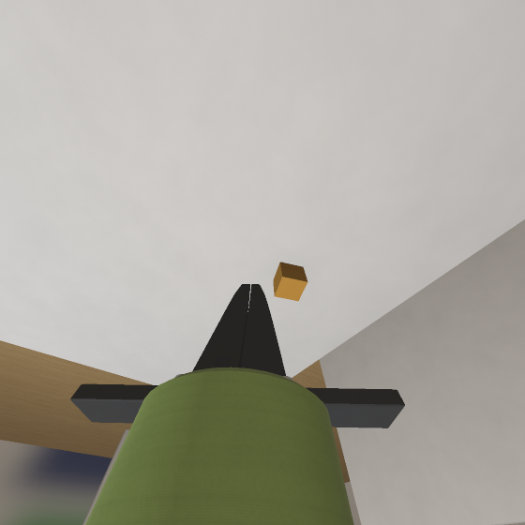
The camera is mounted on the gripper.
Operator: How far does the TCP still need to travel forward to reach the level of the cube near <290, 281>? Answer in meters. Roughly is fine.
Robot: approx. 0.07 meters
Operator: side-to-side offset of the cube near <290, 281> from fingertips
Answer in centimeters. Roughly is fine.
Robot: right: 4 centimeters
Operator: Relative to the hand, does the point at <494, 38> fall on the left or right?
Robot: right
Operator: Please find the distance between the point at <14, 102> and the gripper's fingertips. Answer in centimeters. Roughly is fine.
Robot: approx. 24 centimeters
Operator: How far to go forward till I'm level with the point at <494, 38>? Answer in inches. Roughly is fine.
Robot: approx. 4 inches
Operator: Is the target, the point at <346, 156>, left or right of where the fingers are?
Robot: right
